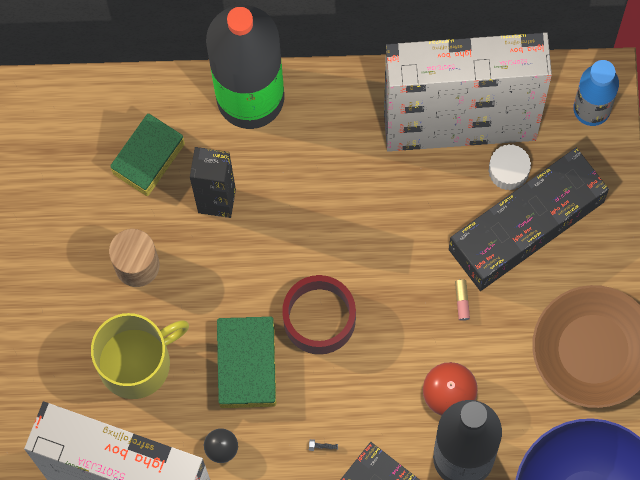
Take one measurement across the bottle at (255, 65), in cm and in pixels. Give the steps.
True span ≈ 8.7 cm
Opposite edges: (211, 72), (281, 61)
Span in pixels = √((281 − 211)² + (72 − 61)²) = 71 px
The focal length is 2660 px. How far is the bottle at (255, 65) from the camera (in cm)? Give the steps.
Distance = focal length × true span ÷ span in pixels = 2660 × 8.7 ÷ 71 = 325.9 cm
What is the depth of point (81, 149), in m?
3.404
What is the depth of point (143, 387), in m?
3.268
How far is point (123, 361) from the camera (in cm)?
333.3
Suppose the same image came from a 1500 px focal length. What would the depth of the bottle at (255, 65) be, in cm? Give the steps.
Distance = focal length × true span ÷ span in pixels = 1500 × 8.7 ÷ 71 = 183.8 cm
